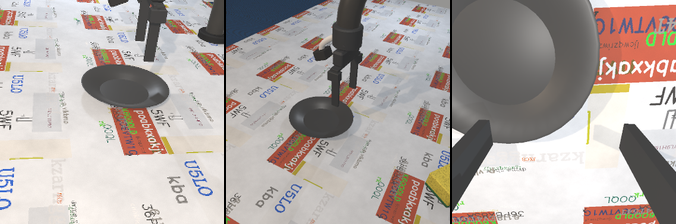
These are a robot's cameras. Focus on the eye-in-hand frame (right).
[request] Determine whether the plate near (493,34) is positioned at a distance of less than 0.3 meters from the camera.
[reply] Yep
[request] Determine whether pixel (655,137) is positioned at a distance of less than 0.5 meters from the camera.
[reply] Yep
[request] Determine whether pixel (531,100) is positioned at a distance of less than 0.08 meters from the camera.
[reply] Nope
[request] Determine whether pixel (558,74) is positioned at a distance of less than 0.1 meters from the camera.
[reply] Nope
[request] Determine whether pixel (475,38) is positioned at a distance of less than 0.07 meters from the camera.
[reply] Nope
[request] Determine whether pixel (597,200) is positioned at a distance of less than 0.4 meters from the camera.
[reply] Yep
